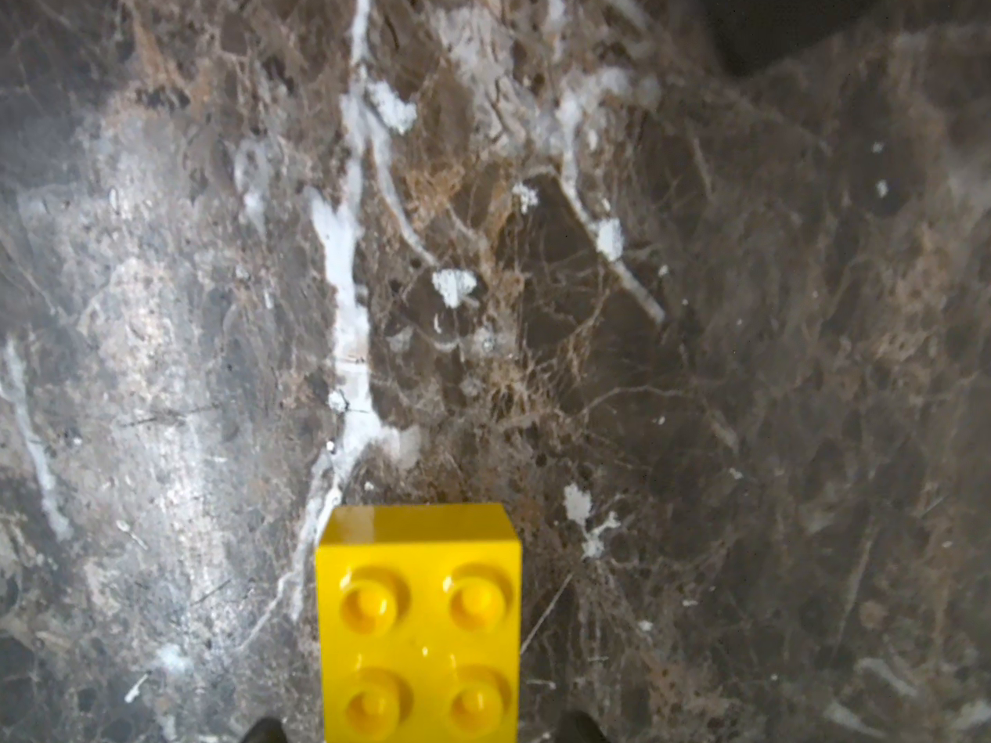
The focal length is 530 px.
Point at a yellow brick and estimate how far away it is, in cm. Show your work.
Position in the image: (416, 569)
Edge pixels: (323, 672), (518, 668)
Size in the image = √((518 − 323)² + (672 − 668)²) = 195 px
Real size ≈ 3.1 cm
Distance = focal length × real size ÷ size in the image = 530 × 3.1 ÷ 195 = 8.4 cm
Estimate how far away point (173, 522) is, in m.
0.136
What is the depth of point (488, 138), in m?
0.123
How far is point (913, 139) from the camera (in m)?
0.129
